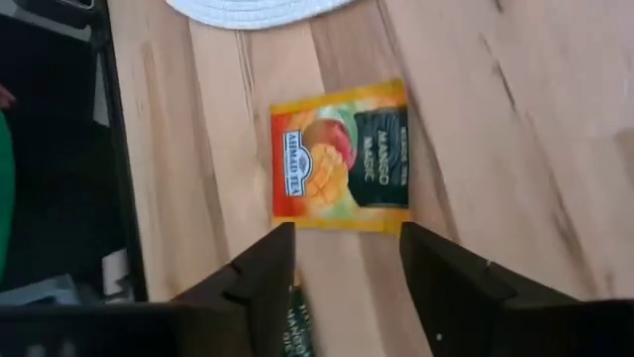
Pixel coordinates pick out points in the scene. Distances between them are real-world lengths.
[INFO] point (474,291) to point (114,161) dist: 285 mm
[INFO] camera depth of point (459,131): 126 mm
[INFO] farther from viewpoint point (470,107) vs point (474,291): Point (470,107)
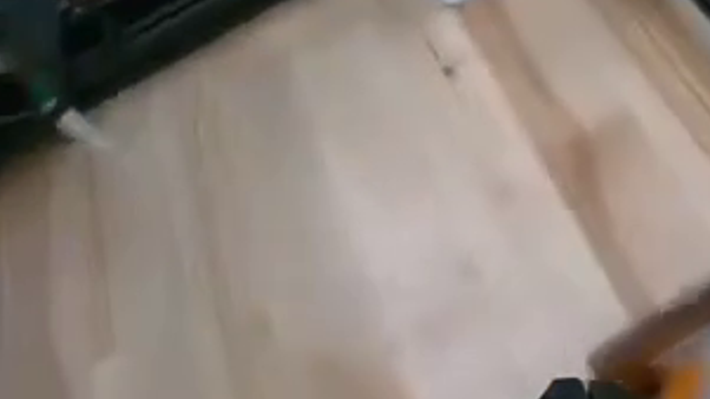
[INFO] point (496,194) to point (541,371) dist: 84 mm
[INFO] camera depth of point (154,29): 473 mm
[INFO] farther from viewpoint point (496,194) vs point (137,249): Point (137,249)
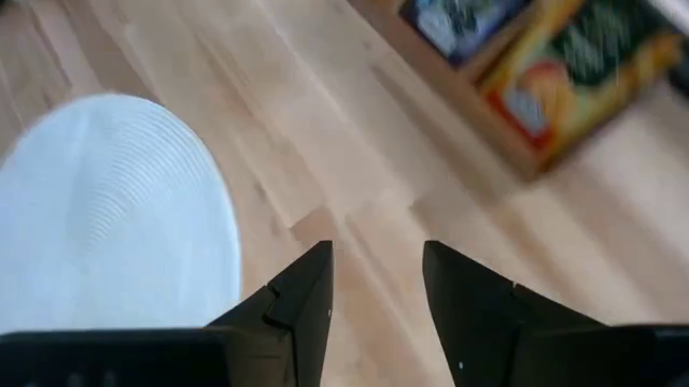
[INFO] point (218,147) to point (72,90) dist: 217 mm
[INFO] camera depth of point (265,45): 321 mm
[INFO] farther from viewpoint point (291,194) vs point (539,273): Point (291,194)
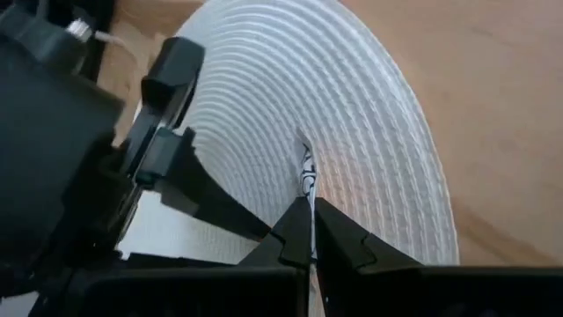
[INFO] point (496,261) to point (339,208) dist: 62 mm
[INFO] camera depth of point (127,38): 415 mm
[INFO] farther from viewpoint point (288,39) vs point (496,261): Point (288,39)
